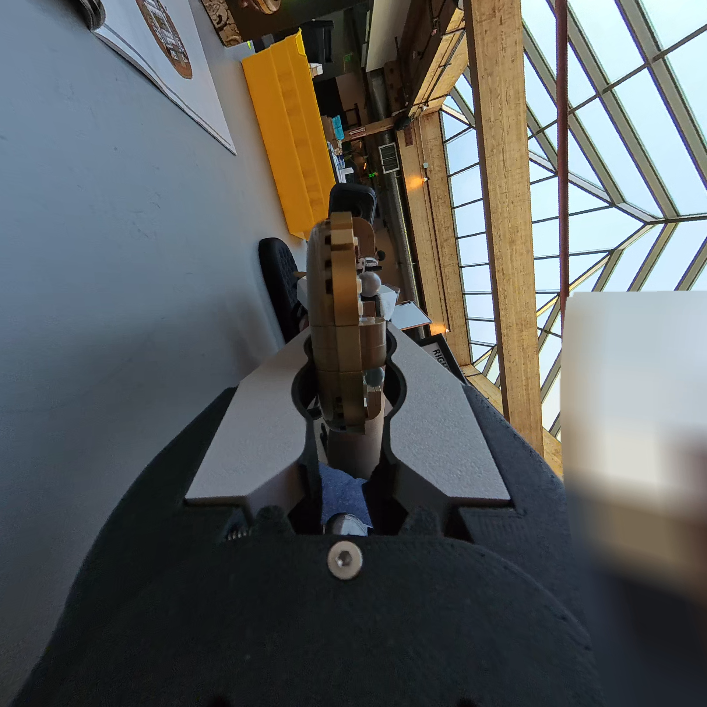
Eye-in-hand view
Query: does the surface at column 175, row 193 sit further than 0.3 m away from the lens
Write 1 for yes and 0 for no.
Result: 0
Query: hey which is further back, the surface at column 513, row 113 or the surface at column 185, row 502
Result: the surface at column 513, row 113
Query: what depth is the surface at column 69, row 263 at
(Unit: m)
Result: 0.105 m
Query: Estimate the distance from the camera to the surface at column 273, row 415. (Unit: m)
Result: 0.084 m
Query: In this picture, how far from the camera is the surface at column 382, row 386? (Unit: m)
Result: 0.113 m
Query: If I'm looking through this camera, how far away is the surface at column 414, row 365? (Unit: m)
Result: 0.103 m
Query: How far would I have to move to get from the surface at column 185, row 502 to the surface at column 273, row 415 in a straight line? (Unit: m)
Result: 0.028 m
